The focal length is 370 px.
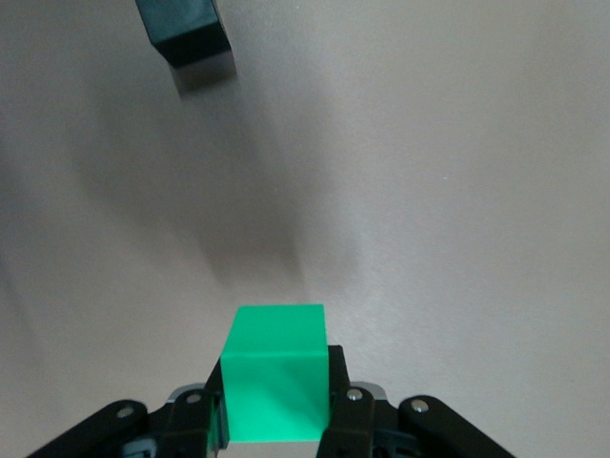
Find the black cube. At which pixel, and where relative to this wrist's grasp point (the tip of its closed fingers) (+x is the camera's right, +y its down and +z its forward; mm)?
[186,31], offset (-46, -153, 8)

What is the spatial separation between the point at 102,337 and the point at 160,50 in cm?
16.9

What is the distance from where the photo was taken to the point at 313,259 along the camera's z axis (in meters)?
0.222

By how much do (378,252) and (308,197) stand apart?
5.3 centimetres

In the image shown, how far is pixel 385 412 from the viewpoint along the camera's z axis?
114mm

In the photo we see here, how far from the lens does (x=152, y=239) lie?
0.719ft

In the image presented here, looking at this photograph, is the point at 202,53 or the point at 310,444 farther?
the point at 310,444

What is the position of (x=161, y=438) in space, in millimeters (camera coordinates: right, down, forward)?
(-36, 52, 91)

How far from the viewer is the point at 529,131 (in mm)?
215

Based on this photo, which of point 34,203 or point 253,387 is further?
point 34,203

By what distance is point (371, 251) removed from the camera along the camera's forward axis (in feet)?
0.728

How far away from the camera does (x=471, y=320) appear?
22.8 centimetres

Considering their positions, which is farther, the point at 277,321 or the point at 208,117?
the point at 208,117

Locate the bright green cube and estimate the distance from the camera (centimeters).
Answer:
(274, 373), 12.0 centimeters

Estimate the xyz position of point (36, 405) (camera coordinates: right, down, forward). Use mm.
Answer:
(-169, 110, 229)

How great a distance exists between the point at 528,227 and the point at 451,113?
0.084 m

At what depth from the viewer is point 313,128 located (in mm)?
213

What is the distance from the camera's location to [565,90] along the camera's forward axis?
0.213 metres

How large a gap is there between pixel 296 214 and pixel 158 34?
0.114 m
